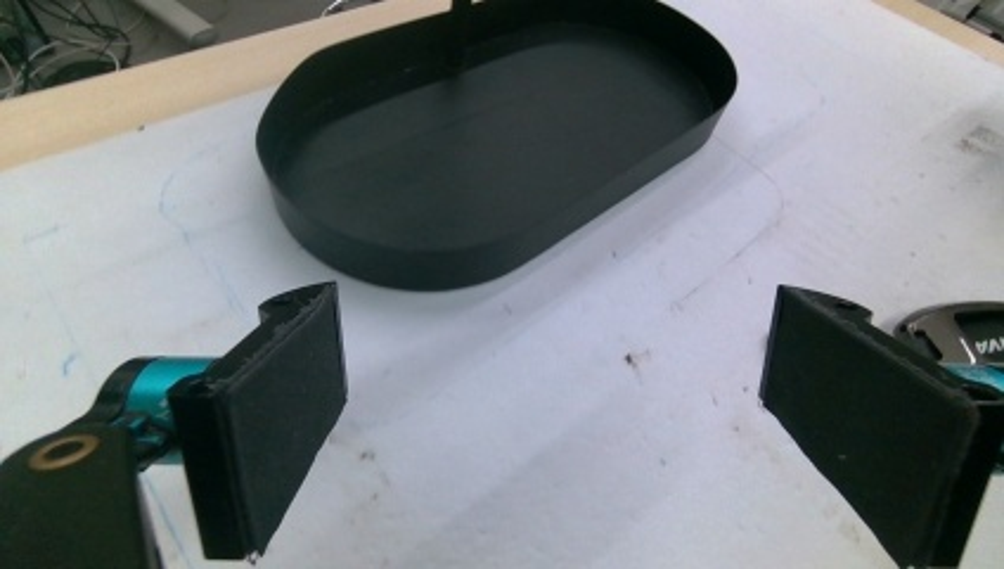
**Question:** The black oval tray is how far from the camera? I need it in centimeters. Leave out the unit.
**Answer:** 28.4

